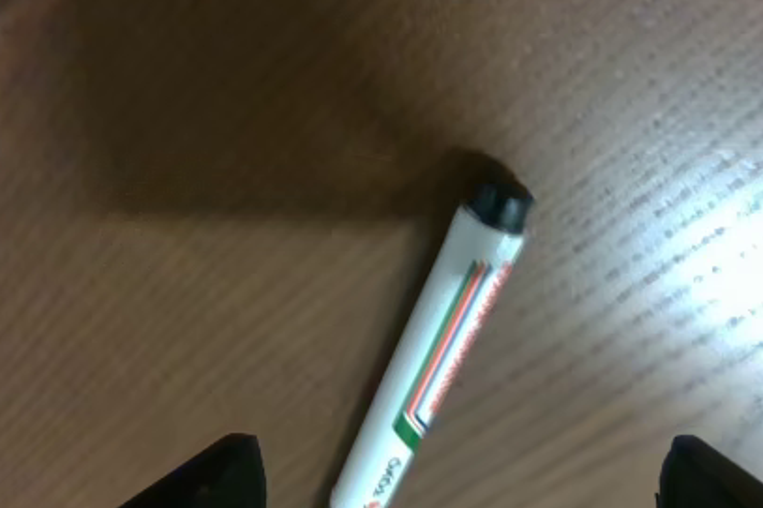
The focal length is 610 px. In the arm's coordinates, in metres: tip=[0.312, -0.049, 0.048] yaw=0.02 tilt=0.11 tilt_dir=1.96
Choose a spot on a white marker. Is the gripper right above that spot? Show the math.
White marker: pixel (482, 242)
Where the gripper would land: (461, 333)
Error right in the picture ≈ 0.004 m
Error up in the picture ≈ 0.023 m
Picture right, in the arm's axes = (cos(yaw), sin(yaw)) = (cos(0.02), sin(0.02)) = (1.000, 0.020)
Picture up, in the arm's axes = (-sin(yaw), cos(yaw)) = (-0.020, 1.000)
Move = error right × picture right + error up × picture up = 0.004 × (1.000, 0.020) + 0.023 × (-0.020, 1.000) = (0.004, 0.023) m
Target = tip + move = (0.312, -0.049) + (0.004, 0.023) = (0.316, -0.026) m
Distance to move = √(0.004² + 0.023²) = 0.023 m
Lined up (within 0.02 m)? 0.023 ≥ 0.02, so no
